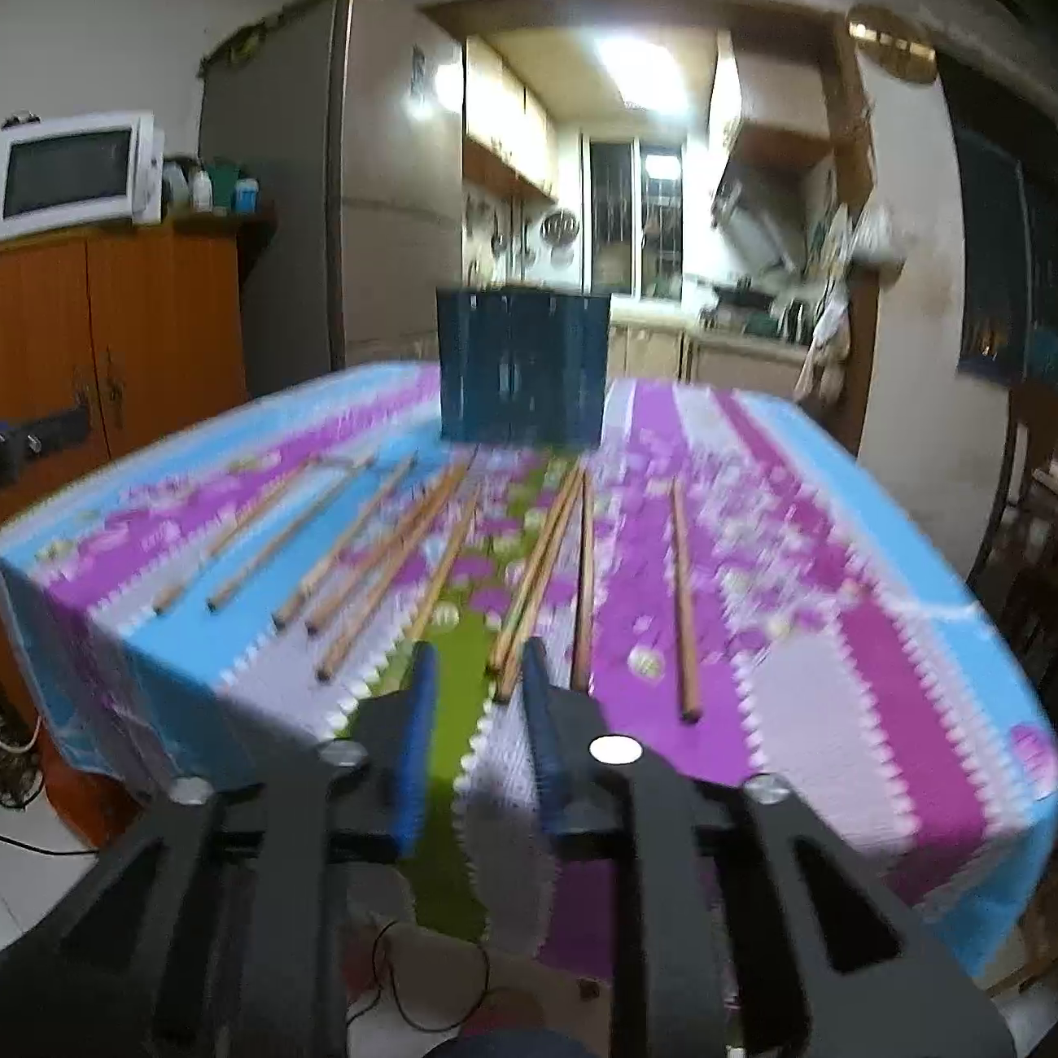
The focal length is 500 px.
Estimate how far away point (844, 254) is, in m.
1.047
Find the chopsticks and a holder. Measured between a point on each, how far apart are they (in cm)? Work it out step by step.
Chopsticks: pixel (395, 554), depth ≈ 26.6 cm
Holder: pixel (522, 366), depth ≈ 38.9 cm
Gap in the image plane ≈ 16.9 cm
Depth gap = 38.9 - 26.6 = 12.3 cm
Total distance = √(gap in the image plane² + depth gap²) = √(16.9² + 12.3²) = 20.9 cm
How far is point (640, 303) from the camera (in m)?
3.256
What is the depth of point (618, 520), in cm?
30.0
